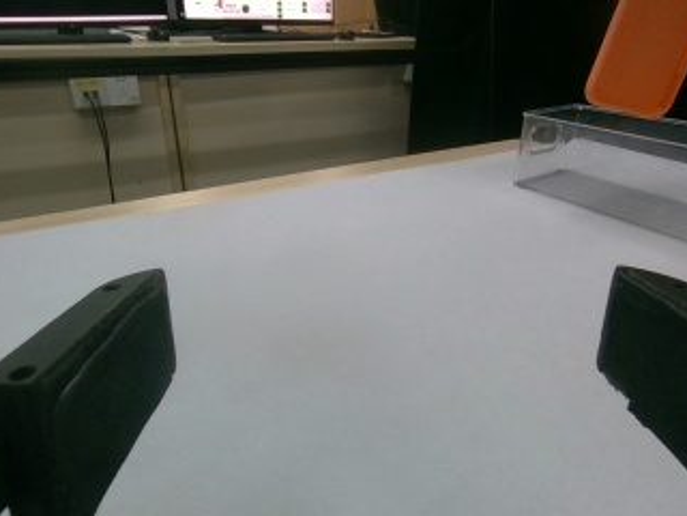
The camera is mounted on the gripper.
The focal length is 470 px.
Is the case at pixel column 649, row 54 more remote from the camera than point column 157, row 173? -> no
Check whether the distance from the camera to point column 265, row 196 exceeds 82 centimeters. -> no
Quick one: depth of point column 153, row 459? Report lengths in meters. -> roughly 0.182 meters
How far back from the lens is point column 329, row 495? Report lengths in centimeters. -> roughly 17.0 centimeters
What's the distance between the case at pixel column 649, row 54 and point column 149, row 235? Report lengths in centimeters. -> roughly 44.3 centimeters
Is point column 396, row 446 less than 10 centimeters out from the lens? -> no
